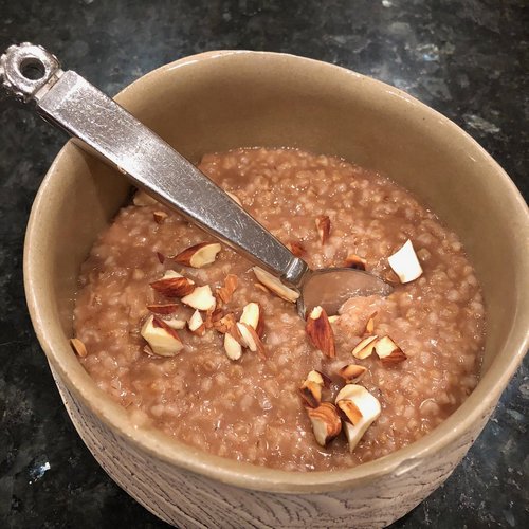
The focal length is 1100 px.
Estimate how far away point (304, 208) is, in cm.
32.0
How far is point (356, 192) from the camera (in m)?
0.327
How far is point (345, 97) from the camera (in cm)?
31.8
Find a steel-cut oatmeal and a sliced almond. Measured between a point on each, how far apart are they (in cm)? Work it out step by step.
Steel-cut oatmeal: pixel (284, 345), depth ≈ 29.3 cm
Sliced almond: pixel (357, 412), depth ≈ 27.5 cm
Gap in the image plane ≈ 2.4 cm
Depth gap = 29.3 - 27.5 = 1.8 cm
Straight-line distance = √(gap in the image plane² + depth gap²) = √(2.4² + 1.8²) = 3.0 cm
